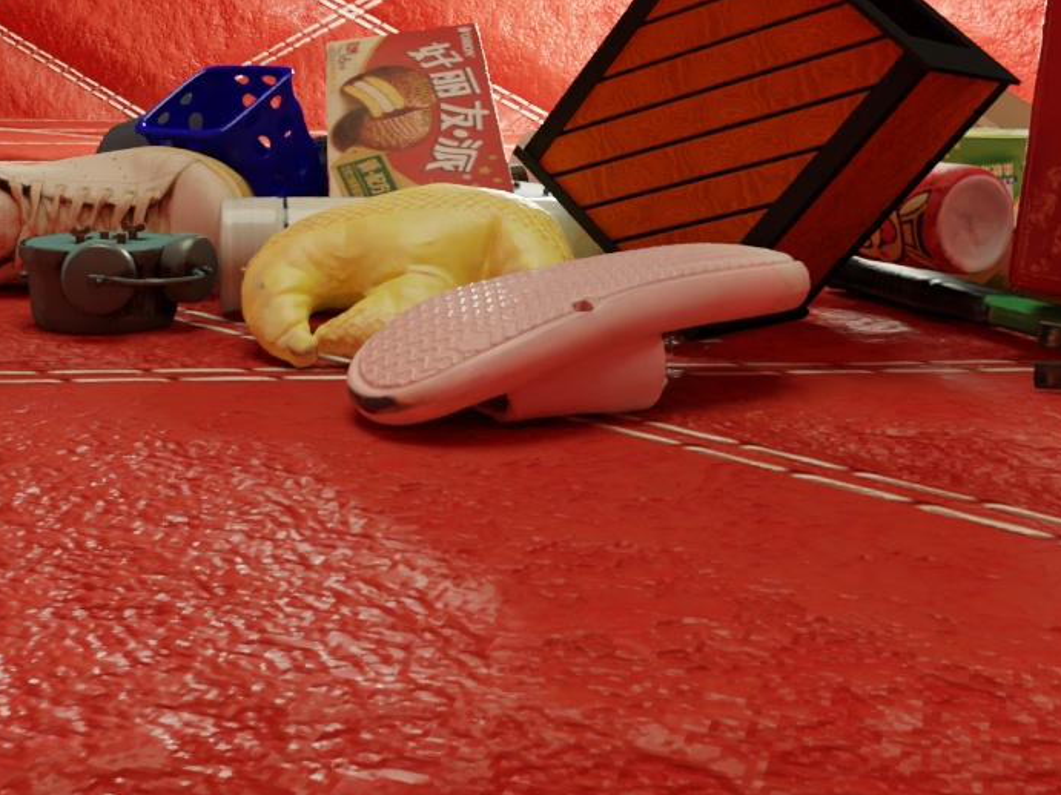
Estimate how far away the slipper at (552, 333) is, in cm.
59.8
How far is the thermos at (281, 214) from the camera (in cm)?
80.0
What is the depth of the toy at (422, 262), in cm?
70.2
